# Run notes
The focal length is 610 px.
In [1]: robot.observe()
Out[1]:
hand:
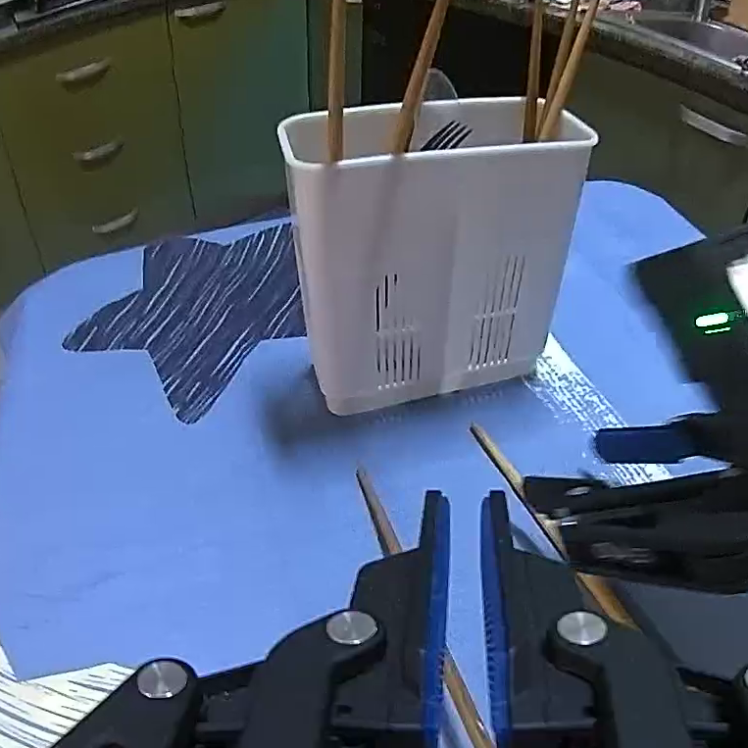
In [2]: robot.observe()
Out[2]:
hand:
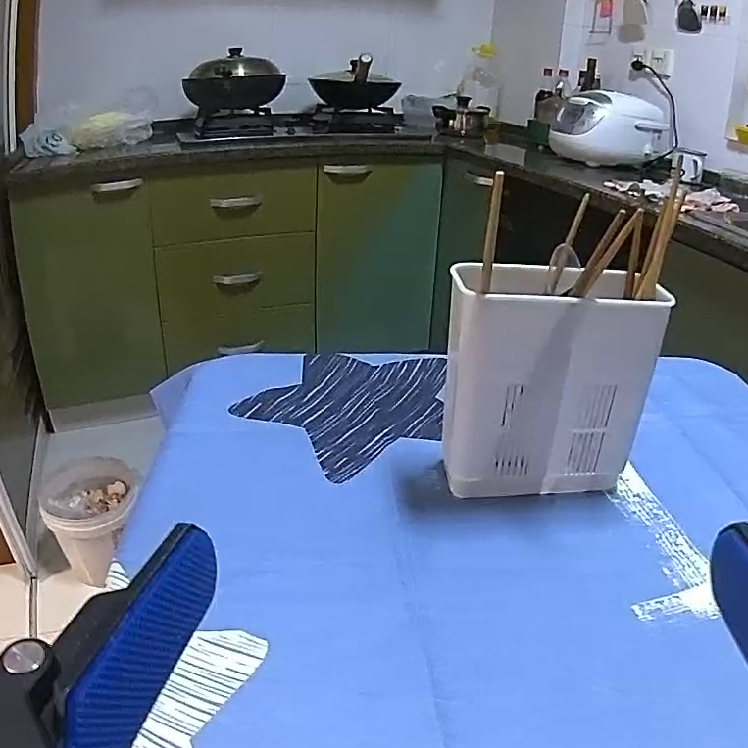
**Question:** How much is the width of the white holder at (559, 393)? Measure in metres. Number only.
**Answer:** 0.140

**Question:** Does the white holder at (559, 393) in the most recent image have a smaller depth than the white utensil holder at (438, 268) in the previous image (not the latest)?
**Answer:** No.

